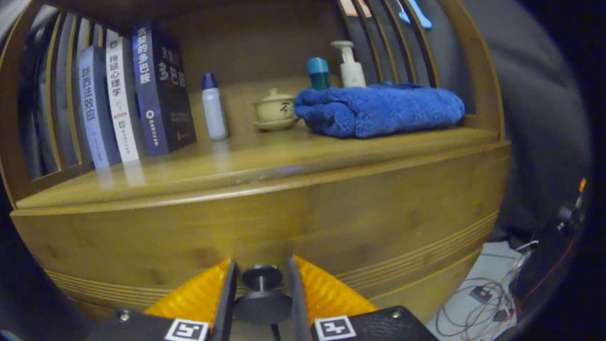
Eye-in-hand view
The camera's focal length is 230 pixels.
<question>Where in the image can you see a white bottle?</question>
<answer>(213, 106)</answer>
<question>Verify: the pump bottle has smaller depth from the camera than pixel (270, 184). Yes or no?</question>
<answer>no</answer>
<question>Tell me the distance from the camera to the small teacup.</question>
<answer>It's roughly 14.3 inches from the lens.</answer>
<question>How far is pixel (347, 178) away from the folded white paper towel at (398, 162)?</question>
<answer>The camera can't see the folded white paper towel from here.</answer>
